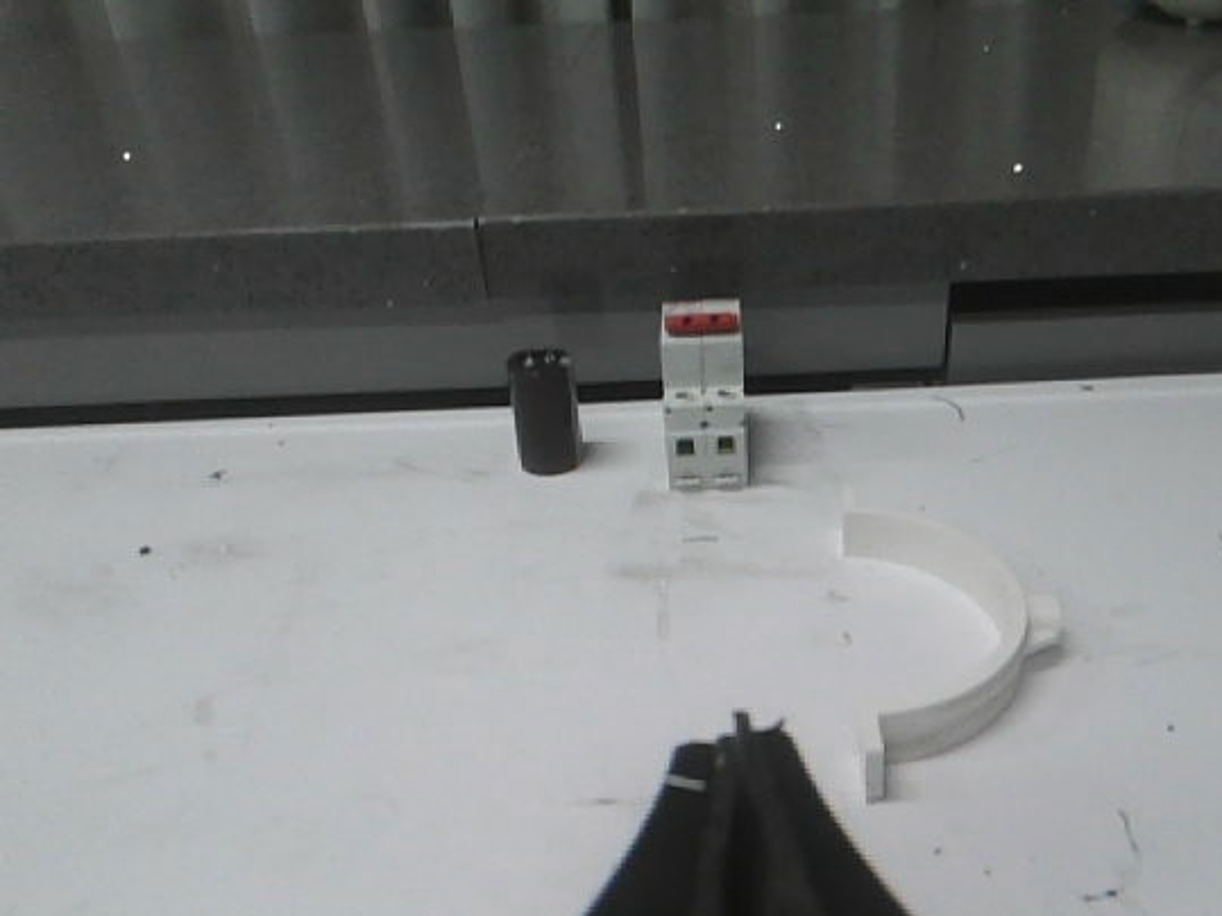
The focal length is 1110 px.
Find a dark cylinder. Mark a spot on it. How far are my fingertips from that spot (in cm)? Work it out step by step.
Where the fingertips would meet: pixel (746, 824), depth ≈ 11.7 cm
Dark cylinder: pixel (540, 372), depth ≈ 48.5 cm
Ahead = object depth - fingertip depth = 48.5 - 11.7 = 36.8 cm
Right of the fingertips ≈ -8.0 cm
Down from the fingertips ≈ -9.5 cm
Straight-line distance = sqrt(ahead^2 + right^2 + down^2) = sqrt(36.8^2 + (-8.0)^2 + (-9.5)^2) = 38.8 cm
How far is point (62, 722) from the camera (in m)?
0.379
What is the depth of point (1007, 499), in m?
0.477
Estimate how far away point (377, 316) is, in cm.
54.7
